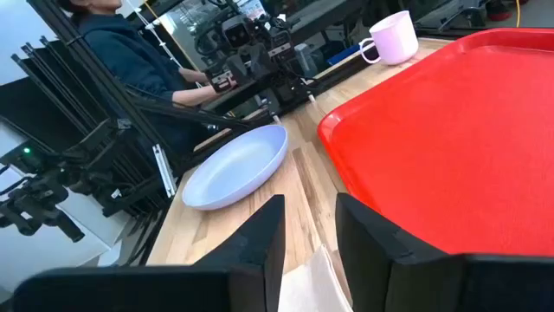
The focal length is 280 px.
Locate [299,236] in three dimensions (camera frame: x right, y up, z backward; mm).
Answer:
(23, -101, -357)

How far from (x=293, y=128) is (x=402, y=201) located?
37.4cm

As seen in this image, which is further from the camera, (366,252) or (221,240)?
(221,240)

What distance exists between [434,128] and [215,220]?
1.254 ft

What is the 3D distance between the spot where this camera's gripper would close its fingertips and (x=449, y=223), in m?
0.22

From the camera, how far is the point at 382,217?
0.08m

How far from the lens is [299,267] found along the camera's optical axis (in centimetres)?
31.6

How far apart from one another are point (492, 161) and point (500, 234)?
0.308 feet

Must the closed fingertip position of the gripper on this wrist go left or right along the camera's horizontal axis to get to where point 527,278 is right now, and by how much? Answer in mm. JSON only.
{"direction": "right", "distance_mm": 20}

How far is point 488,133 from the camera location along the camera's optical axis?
12.84 inches

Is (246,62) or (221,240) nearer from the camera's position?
(221,240)

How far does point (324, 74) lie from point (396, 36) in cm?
24.0

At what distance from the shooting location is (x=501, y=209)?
24.7 cm

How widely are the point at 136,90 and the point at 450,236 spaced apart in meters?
0.80

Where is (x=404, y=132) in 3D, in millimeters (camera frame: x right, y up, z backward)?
(182, 36, -414)

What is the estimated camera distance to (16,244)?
6.848ft

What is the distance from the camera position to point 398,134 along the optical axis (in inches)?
16.36

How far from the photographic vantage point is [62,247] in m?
2.18

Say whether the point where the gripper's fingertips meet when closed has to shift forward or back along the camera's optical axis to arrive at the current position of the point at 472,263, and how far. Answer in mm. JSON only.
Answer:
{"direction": "back", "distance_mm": 72}

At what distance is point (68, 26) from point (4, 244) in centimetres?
231.5

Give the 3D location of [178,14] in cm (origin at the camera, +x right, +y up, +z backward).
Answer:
(-136.1, 188.2, -368.3)

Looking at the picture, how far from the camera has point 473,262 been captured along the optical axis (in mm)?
38

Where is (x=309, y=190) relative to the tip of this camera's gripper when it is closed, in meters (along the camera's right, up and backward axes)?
(0.032, -0.032, -0.319)

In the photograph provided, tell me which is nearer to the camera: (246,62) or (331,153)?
(331,153)

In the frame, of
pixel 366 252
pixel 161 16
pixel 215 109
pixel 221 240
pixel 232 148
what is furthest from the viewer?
pixel 161 16

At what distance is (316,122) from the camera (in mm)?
616

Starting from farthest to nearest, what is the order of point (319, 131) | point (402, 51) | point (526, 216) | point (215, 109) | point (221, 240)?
point (215, 109) → point (402, 51) → point (319, 131) → point (221, 240) → point (526, 216)
